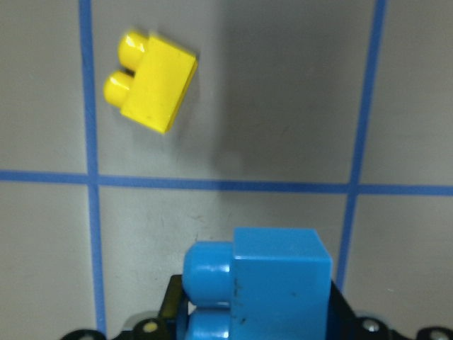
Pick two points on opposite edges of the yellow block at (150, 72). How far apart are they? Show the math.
Real size ≈ 6.4 cm
Endpoints: (131, 118), (165, 39)
Size in the image = √((165 − 131)² + (118 − 39)²) = 86 px
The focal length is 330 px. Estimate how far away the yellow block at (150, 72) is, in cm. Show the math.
Depth = focal length × real size ÷ size in the image = 330 × 6.4 ÷ 86 = 24.6 cm
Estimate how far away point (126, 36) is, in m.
0.249
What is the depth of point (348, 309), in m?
0.122
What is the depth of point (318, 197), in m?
0.308
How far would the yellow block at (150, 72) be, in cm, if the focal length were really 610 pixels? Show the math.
Depth = focal length × real size ÷ size in the image = 610 × 6.4 ÷ 86 = 45.4 cm
